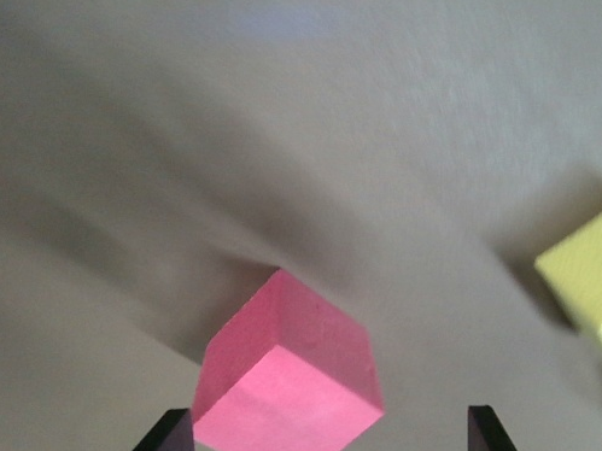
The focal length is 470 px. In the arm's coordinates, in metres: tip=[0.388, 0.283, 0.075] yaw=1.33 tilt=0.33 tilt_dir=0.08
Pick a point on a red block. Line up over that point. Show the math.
Red block: pixel (288, 391)
Going straight down, the gripper lands at: (326, 357)
Offset right in the image ≈ -0.016 m
Offset up in the image ≈ -0.007 m
Image right, in the arm's axes = (cos(yaw), sin(yaw)) = (cos(1.33), sin(1.33)) = (0.238, 0.971)
Image up, in the arm's axes = (-sin(yaw), cos(yaw)) = (-0.971, 0.238)
Move = offset right · image right + offset up · image up = -0.016 · (0.238, 0.971) + (-0.007) · (-0.971, 0.238) = (0.003, -0.017) m
New position = tip + move = (0.388, 0.283) + (0.003, -0.017) = (0.391, 0.266) m
Length of the move = √(0.003² + (-0.017)²) = 0.017 m
Lined up to begin with (within 0.02 m)? 0.017 < 0.02, so yes
